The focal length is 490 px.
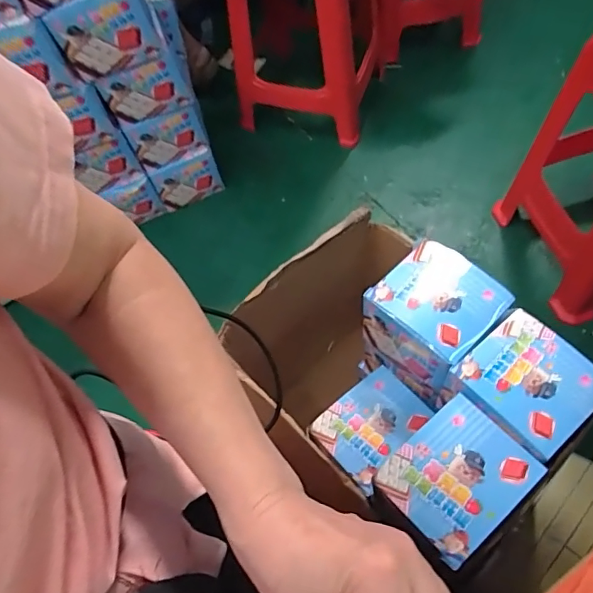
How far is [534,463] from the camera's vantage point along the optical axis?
1.775ft

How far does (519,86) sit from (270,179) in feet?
2.722

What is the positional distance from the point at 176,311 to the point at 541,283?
3.713 ft

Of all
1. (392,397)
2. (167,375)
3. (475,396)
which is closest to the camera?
(167,375)

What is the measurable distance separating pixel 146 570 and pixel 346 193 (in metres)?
1.190

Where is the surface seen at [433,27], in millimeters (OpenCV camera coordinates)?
(440, -816, 1641)

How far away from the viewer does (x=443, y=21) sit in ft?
5.324

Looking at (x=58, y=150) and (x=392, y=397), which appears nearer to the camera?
(x=58, y=150)

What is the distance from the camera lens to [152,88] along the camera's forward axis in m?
1.160

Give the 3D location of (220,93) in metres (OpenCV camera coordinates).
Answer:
(-0.211, -0.585, 1.616)

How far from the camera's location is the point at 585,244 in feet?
3.387

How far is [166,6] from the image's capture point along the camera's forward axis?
4.068 feet

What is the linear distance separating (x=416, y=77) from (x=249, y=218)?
2.469 feet

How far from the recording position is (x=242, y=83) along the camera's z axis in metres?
1.458

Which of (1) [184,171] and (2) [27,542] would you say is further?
(1) [184,171]

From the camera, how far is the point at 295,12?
167.4cm

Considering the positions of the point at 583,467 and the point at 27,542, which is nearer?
the point at 27,542

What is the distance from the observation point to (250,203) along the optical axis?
141.2 centimetres

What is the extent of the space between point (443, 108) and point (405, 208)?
495 millimetres

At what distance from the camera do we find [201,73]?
5.149 ft

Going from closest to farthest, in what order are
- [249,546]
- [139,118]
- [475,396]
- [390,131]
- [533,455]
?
[249,546] < [533,455] < [475,396] < [139,118] < [390,131]

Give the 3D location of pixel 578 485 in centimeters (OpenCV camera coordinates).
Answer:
(54.8, 36.6, 84.7)

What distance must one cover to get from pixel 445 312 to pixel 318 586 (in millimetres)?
511
